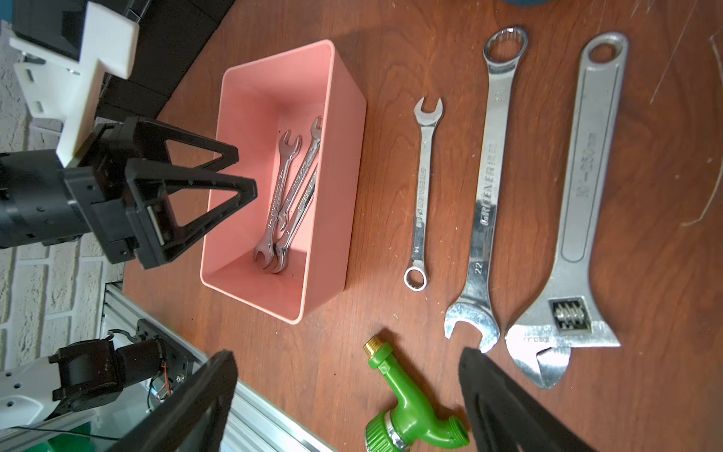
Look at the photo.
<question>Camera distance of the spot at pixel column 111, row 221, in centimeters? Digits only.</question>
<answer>16</answer>
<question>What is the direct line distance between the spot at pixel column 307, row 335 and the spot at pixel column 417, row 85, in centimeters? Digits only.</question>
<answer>30</answer>
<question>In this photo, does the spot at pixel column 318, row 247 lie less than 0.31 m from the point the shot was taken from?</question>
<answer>Yes</answer>
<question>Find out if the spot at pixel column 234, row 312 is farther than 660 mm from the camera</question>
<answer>No</answer>
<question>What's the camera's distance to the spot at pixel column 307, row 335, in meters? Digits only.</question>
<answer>0.32</answer>
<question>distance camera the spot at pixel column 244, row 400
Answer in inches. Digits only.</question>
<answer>15</answer>
